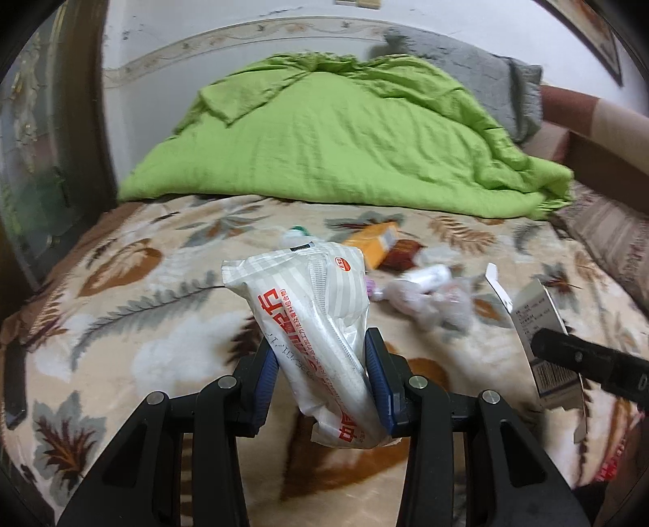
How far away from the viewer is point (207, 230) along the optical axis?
1.260ft

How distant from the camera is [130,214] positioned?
45.2cm

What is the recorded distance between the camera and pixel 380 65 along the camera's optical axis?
594 millimetres

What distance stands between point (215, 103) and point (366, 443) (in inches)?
28.03

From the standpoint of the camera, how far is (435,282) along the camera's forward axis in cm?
27.0

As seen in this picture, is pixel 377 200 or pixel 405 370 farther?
pixel 377 200

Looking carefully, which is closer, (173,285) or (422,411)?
(422,411)

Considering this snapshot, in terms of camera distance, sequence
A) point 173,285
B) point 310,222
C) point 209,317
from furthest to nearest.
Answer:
point 310,222
point 173,285
point 209,317

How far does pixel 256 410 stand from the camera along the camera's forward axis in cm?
7.0

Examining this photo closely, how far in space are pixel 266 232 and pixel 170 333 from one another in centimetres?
20.5

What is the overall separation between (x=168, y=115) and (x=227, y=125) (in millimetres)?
527

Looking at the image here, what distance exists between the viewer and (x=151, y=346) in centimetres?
19.9

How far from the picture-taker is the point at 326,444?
99 millimetres

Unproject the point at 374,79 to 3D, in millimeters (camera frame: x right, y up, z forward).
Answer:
(164, 612, 615)

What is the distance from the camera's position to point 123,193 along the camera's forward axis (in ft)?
1.587

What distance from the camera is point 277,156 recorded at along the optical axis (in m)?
0.480

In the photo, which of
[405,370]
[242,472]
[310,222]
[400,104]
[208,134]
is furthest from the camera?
[400,104]

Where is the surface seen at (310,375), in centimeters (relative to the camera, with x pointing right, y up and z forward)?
(-0.5, -4.4, 9.7)

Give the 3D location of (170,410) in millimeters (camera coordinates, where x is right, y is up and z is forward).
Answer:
(-50, -46, 61)

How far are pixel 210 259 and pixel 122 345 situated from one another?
0.161 metres

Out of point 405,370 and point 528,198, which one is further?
point 528,198

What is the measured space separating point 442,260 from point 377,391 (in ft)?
1.003

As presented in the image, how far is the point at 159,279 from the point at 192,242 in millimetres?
90
